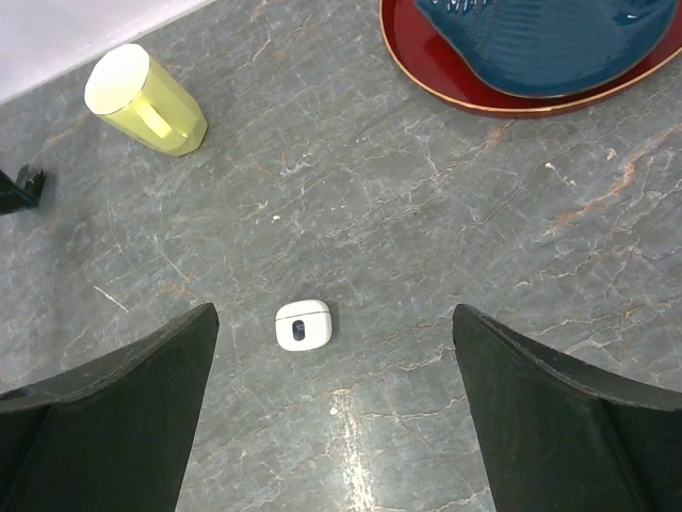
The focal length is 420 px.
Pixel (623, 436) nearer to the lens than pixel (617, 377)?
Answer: Yes
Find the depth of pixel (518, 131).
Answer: 0.379 meters
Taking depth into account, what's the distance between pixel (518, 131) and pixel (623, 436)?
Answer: 0.369 meters
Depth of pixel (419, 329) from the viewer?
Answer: 0.364 meters
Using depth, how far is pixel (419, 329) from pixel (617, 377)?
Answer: 0.282 meters
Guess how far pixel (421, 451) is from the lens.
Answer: 0.337 meters
